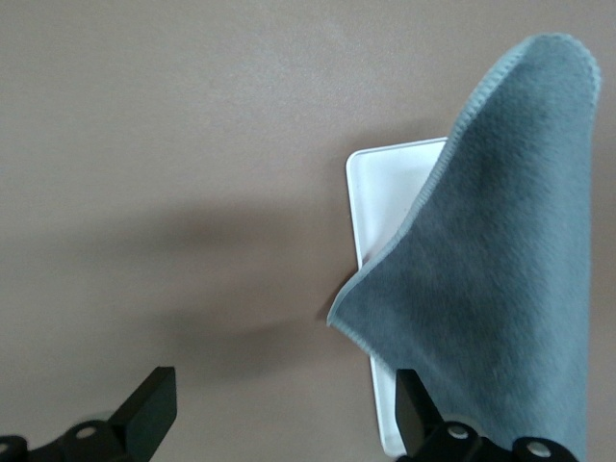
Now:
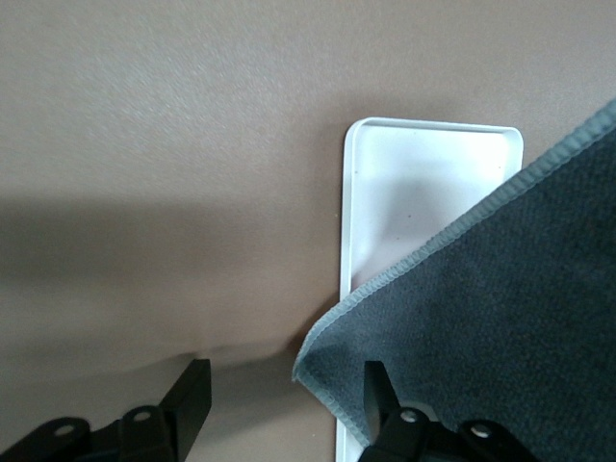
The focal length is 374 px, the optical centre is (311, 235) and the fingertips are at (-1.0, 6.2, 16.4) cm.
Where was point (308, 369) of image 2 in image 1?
[339, 318]
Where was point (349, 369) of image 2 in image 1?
[367, 315]
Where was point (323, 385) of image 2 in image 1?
[350, 327]
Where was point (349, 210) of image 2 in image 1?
[356, 212]
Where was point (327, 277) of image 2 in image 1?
[348, 256]
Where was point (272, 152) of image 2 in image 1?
[299, 182]
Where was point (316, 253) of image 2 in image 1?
[337, 243]
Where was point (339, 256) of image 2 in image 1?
[354, 242]
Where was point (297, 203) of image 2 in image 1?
[321, 213]
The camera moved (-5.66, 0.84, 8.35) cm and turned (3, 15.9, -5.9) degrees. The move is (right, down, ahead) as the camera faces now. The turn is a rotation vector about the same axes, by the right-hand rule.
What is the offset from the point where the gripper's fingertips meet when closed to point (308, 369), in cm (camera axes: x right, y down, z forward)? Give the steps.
In image 1: (339, 318)
Lens distortion: small
With the camera's turn undone = (339, 318) rotated by (-3, -15.9, 5.9) degrees = (224, 338)
Parallax in x = 224 − 308 = -84 px
Pixels from centre = 224 − 311 = -87 px
Depth = (focal length × move right − pixels from centre × move ahead) / parallax = (374 × (-5.66) − (-87) × 8.35) / (-84) = (-2116.84 − (-726.45)) / (-84) = -1390.39 / (-84) = 16.6 cm
Right of the camera = (x − centre x) × depth / focal length = (308 − 311) × 16.6 / 374 = -0.1 cm
Down from the camera = (y − centre y) × depth / focal length = (369 − 235) × 16.6 / 374 = 5.9 cm
From the fingertips = (right, down, depth) − fingertips = (-0.1, 5.9, 16.6) − (-1.0, 6.2, 16.4) = (0.9, -0.3, 0.2) cm
If I closed now, would that point be between the fingertips? yes
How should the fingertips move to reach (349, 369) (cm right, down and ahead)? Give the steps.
In image 1: (367, 315)
Lens distortion: small
With the camera's turn undone = (367, 315) rotated by (-3, -15.9, 5.9) degrees = (253, 336)
Parallax in x = 253 − 349 = -96 px
Pixels from centre = 253 − 311 = -58 px
Depth = (focal length × move right − pixels from centre × move ahead) / parallax = (374 × (-5.66) − (-58) × 8.35) / (-96) = (-2116.84 − (-484.3)) / (-96) = -1632.54 / (-96) = 17.0 cm
Right of the camera = (x − centre x) × depth / focal length = (349 − 311) × 17.0 / 374 = 1.7 cm
Down from the camera = (y − centre y) × depth / focal length = (369 − 235) × 17.0 / 374 = 6.1 cm
From the fingertips = (right, down, depth) − fingertips = (1.7, 6.1, 17.0) − (-1.0, 6.2, 16.4) = (2.7, -0.1, 0.6) cm
If I closed now, would that point be between the fingertips? maybe
